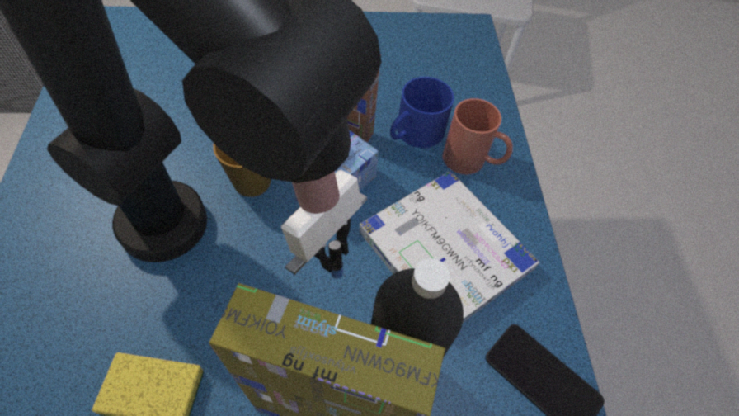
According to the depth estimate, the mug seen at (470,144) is 79.6cm from the camera.
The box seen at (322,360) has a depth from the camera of 39.4cm.
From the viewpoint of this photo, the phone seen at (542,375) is 67.1cm away.
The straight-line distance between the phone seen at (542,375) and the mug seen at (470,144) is 36.5cm.
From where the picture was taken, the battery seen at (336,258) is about 54.0cm away.
